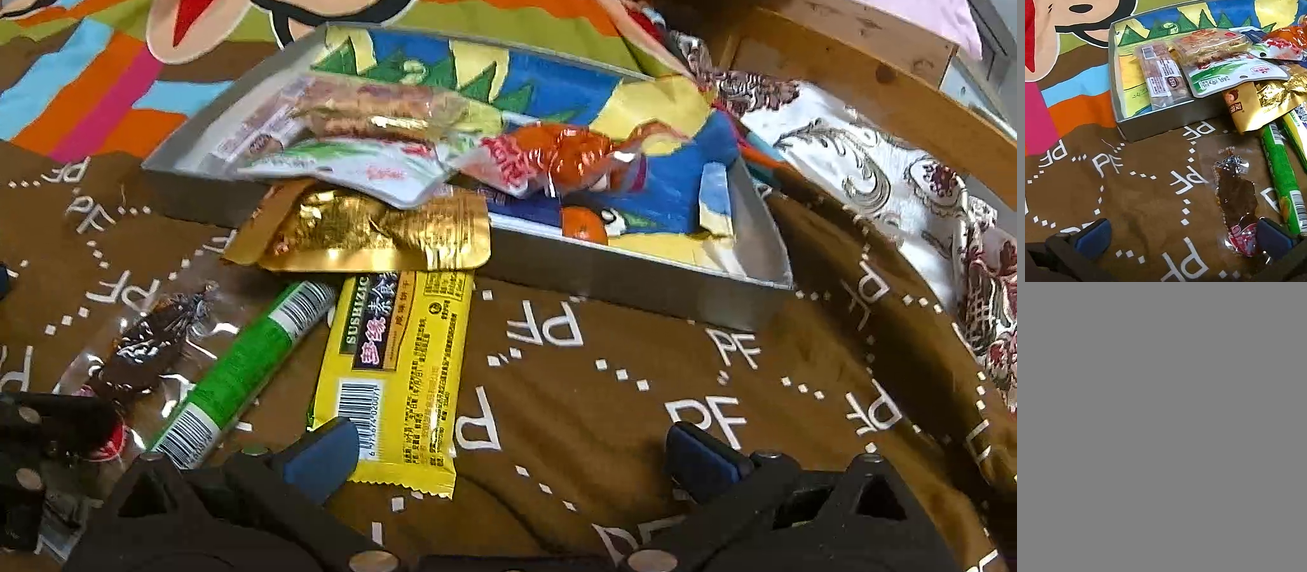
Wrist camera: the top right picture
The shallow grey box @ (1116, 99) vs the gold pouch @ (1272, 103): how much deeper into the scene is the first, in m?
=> 0.058
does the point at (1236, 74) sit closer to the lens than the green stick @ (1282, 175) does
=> No.
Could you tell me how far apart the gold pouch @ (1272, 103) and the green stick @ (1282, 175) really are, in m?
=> 0.067
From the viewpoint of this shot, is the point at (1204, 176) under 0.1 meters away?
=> No.
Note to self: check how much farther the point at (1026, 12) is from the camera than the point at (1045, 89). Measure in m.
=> 0.054
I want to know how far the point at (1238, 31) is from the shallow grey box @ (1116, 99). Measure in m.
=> 0.220
